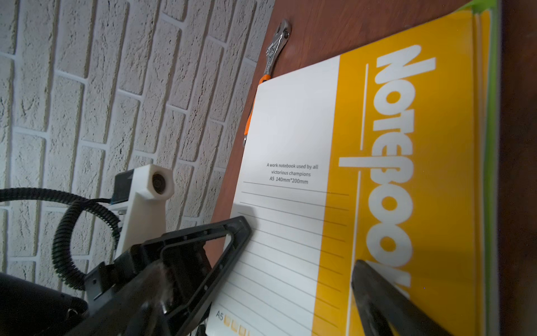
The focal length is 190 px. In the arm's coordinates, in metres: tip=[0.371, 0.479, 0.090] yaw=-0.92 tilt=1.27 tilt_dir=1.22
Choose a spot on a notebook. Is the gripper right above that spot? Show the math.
Notebook: pixel (368, 174)
Where the gripper would land: (340, 272)
Error right in the picture: about 0.034 m
Error up in the picture: about 0.052 m
Picture right, in the arm's axes = (cos(yaw), sin(yaw)) = (cos(-0.92), sin(-0.92)) = (0.606, -0.796)
Picture up, in the arm's axes = (-sin(yaw), cos(yaw)) = (0.796, 0.606)
Move = error right * picture right + error up * picture up = 0.034 * (0.606, -0.796) + 0.052 * (0.796, 0.606) = (0.062, 0.004) m
Goal = tip + move = (0.371, 0.479) + (0.062, 0.004) = (0.433, 0.483) m
Length of the move = sqrt(0.062^2 + 0.004^2) = 0.062 m
Lined up (within 0.02 m)? 0.062 >= 0.02, so no
